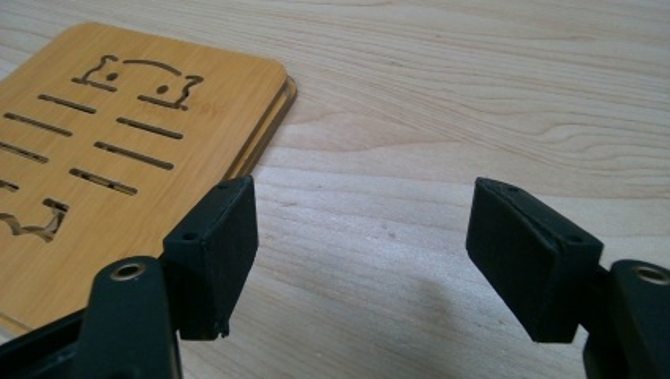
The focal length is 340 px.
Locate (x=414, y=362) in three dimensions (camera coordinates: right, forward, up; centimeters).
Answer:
(2.6, 11.0, -5.6)

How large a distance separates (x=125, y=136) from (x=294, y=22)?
0.116 m

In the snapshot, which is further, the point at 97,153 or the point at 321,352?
the point at 97,153

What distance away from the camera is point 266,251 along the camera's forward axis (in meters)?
0.132

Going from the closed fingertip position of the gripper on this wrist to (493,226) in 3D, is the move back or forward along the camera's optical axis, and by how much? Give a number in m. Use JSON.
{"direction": "back", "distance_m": 0.026}

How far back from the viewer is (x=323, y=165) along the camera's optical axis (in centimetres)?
15.2

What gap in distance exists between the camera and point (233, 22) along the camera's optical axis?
20.9cm

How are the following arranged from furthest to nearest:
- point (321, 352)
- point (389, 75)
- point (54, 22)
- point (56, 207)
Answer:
point (54, 22)
point (389, 75)
point (56, 207)
point (321, 352)

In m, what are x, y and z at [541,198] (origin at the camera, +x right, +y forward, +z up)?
(0.084, 0.137, -0.003)

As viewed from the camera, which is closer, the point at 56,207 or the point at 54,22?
the point at 56,207

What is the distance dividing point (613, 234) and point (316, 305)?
0.114 metres

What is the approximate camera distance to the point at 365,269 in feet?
0.415

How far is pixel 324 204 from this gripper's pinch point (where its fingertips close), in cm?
3.2

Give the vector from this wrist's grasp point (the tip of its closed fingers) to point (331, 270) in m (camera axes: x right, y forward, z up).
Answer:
(-0.010, 0.015, -0.022)

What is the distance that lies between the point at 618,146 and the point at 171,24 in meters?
0.249

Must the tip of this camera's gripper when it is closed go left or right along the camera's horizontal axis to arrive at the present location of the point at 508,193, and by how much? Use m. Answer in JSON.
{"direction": "right", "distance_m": 0.035}

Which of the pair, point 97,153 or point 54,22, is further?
point 54,22

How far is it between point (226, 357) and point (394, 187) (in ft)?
0.291

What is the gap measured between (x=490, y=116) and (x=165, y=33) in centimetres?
19.2

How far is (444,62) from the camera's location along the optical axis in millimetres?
181

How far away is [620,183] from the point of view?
13.8cm

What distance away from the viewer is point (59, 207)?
141mm

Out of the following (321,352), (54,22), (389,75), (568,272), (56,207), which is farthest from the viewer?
(54,22)

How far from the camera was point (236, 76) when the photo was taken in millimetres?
169

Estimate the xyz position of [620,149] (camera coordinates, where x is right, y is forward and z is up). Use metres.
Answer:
(0.124, 0.147, 0.018)

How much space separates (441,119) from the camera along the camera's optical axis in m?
0.161
